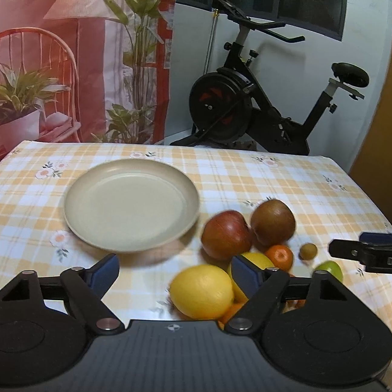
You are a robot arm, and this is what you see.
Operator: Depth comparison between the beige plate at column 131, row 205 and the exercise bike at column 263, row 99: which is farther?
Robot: exercise bike
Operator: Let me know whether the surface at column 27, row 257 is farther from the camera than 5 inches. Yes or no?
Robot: yes
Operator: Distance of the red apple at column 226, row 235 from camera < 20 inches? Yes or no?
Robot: yes
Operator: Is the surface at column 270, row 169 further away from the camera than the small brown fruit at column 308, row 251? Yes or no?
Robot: yes
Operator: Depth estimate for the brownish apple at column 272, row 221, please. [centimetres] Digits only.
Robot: 27.8
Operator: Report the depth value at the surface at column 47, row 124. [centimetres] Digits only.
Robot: 53.7
